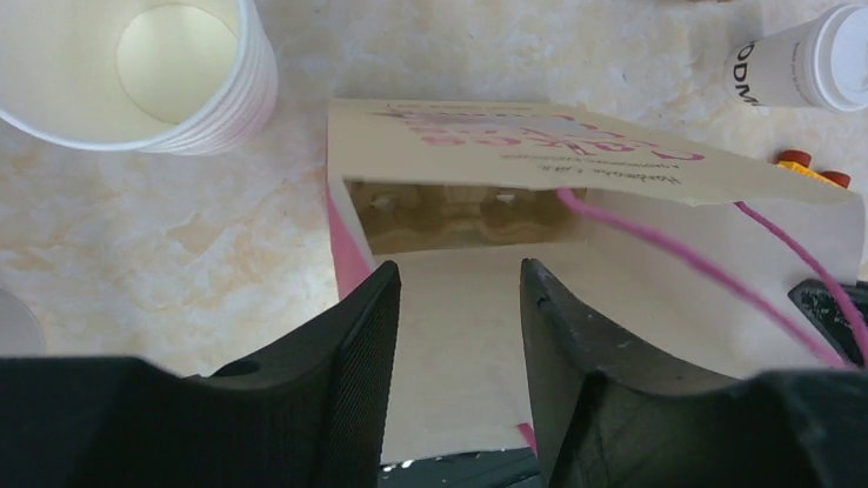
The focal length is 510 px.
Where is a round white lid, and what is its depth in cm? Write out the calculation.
Pixel: (861, 53)
Edges: (862, 6), (862, 108)
Size in the image = 108 - 6 = 102 px
True size ≈ 8.2 cm
Depth = focal length · true size / size in the image = 510 · 8.2 / 102 = 41.0 cm
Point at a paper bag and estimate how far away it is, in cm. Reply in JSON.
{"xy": [467, 216], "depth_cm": 41.9}
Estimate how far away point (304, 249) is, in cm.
42.3
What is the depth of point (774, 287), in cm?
24.1
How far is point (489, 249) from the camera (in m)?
0.405
